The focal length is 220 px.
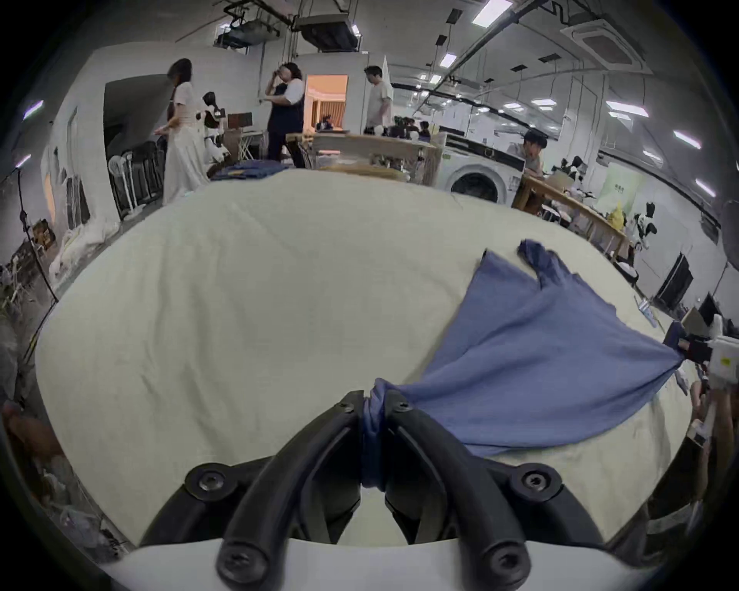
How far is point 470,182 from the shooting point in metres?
1.221

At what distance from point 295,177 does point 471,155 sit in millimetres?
1056

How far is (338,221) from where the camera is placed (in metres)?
0.428

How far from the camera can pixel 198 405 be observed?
0.136 meters

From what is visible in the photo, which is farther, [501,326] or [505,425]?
[501,326]

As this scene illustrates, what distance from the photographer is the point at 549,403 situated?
153 millimetres

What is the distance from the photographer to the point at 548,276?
34.7 cm

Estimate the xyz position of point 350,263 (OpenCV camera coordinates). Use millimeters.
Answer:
(-28, -48, 316)

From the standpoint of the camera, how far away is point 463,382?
0.163m

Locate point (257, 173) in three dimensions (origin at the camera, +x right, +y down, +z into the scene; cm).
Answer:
(-40.7, -44.7, 65.0)

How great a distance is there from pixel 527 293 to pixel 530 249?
0.154m

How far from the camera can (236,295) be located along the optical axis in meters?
0.238

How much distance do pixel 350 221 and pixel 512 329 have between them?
353 mm

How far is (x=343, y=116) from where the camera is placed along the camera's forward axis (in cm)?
448.8

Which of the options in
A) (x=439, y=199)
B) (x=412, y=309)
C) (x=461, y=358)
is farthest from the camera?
(x=439, y=199)

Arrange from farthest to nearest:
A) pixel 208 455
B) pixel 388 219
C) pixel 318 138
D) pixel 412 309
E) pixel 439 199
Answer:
pixel 318 138, pixel 439 199, pixel 388 219, pixel 412 309, pixel 208 455

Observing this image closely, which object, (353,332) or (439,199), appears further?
(439,199)

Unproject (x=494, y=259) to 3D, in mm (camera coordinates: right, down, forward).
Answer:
(219, -64, 344)

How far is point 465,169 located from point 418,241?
1136 millimetres

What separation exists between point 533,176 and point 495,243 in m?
1.806

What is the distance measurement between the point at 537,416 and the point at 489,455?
67 millimetres

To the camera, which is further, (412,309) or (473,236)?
(473,236)

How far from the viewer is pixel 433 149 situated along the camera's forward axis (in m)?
1.140
